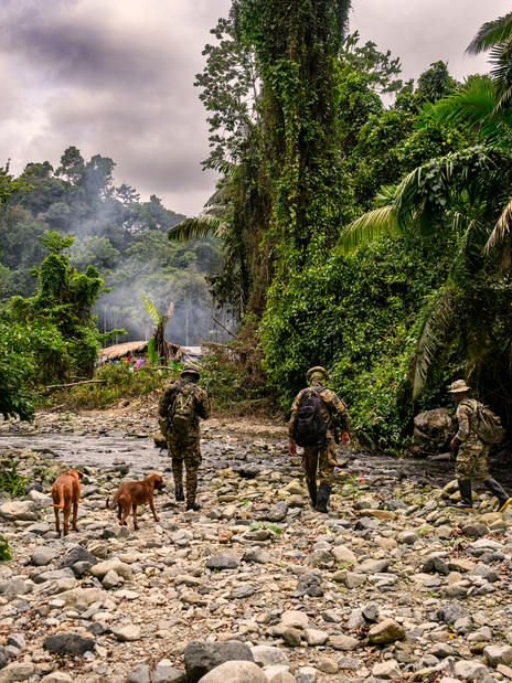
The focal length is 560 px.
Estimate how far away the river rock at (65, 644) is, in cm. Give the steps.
Endpoints: (44, 640), (94, 645)
True size: about 30.8 cm
Apparent size = sqrt((94 - 44)^2 + (645 - 640)^2) = 50 px
Depth = focal length * true size / apparent size = 560 * 30.8 / 50 = 345.0 cm
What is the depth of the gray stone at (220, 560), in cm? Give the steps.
Endpoints: (205, 564), (240, 561)
True size: about 31.9 cm
Apparent size = sqrt((240 - 205)^2 + (564 - 561)^2) = 35 px
Depth = focal length * true size / apparent size = 560 * 31.9 / 35 = 510.4 cm
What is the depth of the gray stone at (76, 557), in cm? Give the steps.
Endpoints: (59, 565), (98, 561)
True size: about 33.8 cm
Apparent size = sqrt((98 - 59)^2 + (565 - 561)^2) = 39 px
Depth = focal length * true size / apparent size = 560 * 33.8 / 39 = 485.3 cm
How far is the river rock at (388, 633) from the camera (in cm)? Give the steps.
Endpoints: (368, 638), (402, 626)
True size: about 23.3 cm
Apparent size = sqrt((402 - 368)^2 + (638 - 626)^2) = 36 px
Depth = focal length * true size / apparent size = 560 * 23.3 / 36 = 362.4 cm
